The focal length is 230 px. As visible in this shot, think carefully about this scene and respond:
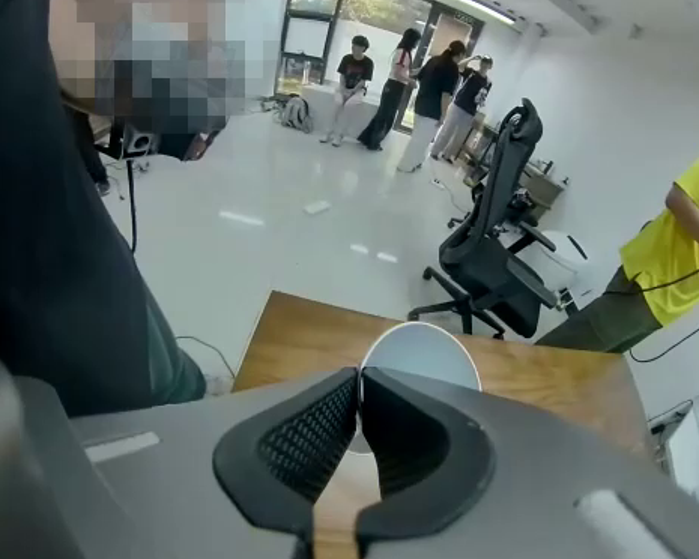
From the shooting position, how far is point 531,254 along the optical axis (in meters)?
1.567

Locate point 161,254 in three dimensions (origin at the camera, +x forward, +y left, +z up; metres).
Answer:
(1.118, 1.103, 0.120)

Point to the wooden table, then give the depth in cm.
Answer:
(552, 382), 31.9 cm

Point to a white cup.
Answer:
(420, 358)

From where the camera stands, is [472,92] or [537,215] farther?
[472,92]

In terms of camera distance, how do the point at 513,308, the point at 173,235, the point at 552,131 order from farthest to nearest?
the point at 552,131
the point at 173,235
the point at 513,308

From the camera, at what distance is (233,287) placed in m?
1.122

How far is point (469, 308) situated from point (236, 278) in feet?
4.201

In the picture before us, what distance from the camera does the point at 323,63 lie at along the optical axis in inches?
119.02

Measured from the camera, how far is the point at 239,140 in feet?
7.171

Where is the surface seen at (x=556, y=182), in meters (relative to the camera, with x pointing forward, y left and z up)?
(1.811, -2.309, 1.026)

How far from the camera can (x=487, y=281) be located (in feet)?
2.875

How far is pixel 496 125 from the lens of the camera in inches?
113.45

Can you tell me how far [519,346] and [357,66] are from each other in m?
3.420

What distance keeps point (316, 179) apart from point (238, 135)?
1.343m

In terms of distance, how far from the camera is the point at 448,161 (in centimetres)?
339.3

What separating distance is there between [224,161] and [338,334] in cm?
227.6

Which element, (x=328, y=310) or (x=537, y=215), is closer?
(x=328, y=310)

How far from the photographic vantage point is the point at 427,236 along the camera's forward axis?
178.9cm
